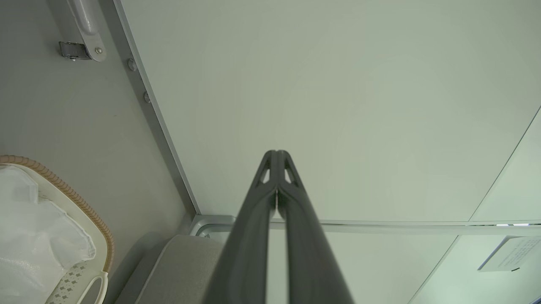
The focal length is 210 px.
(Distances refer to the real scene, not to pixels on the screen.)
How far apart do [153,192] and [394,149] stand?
0.826 metres

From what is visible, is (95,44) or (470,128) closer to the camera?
(95,44)

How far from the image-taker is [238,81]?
577 mm

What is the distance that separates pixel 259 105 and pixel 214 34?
0.216 meters

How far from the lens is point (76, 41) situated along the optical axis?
43.9 cm

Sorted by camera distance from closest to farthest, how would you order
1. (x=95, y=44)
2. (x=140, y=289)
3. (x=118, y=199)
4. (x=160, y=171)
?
(x=95, y=44)
(x=140, y=289)
(x=118, y=199)
(x=160, y=171)

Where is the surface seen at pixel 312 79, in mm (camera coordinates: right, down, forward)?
(110, -176, 553)

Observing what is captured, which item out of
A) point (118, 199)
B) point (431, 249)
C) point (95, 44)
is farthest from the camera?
point (431, 249)

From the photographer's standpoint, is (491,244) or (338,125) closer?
(338,125)

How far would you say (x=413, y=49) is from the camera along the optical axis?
1.566 ft

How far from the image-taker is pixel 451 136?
0.584m

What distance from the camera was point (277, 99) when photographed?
59.4 centimetres

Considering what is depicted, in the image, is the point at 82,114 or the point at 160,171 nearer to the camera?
the point at 82,114

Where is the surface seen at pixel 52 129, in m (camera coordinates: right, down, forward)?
(-0.468, -0.032, 0.416)

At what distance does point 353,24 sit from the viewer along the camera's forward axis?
0.470 meters

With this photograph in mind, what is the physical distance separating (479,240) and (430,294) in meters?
0.502

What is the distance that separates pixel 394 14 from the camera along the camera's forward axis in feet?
1.463

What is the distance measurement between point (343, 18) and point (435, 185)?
62.2 cm

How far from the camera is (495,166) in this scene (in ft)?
2.055

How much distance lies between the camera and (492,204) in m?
0.700

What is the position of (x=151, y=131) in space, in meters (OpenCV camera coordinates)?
(-0.429, -0.045, 0.727)

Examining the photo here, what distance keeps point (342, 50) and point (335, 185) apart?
0.462 m

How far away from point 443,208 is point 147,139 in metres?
1.107
